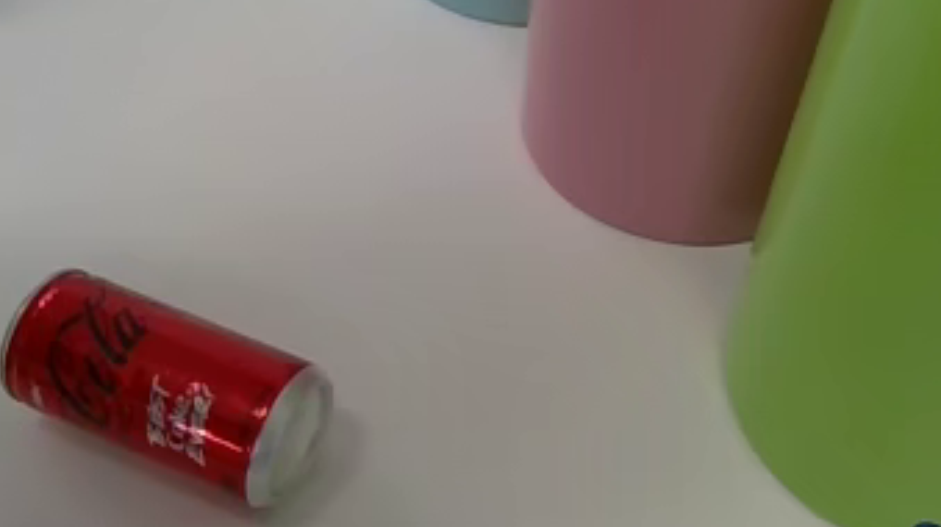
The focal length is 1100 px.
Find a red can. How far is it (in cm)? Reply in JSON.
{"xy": [253, 422], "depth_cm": 34.8}
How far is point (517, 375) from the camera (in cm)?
42.9
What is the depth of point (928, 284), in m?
0.301
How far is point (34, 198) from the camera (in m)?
0.473
